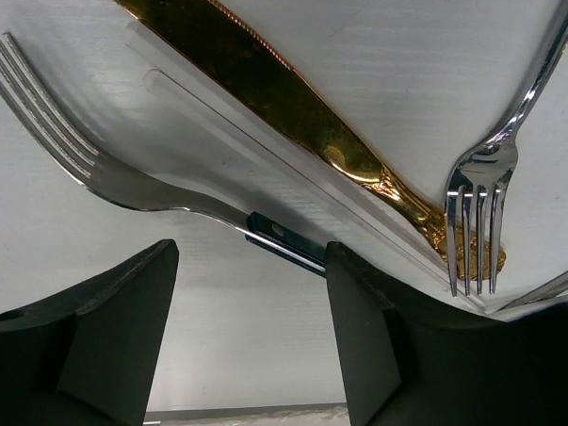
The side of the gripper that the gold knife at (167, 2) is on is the left.
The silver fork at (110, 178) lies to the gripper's left.
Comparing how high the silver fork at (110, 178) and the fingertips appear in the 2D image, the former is higher.
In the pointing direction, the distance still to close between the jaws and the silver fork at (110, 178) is 1.2 cm.
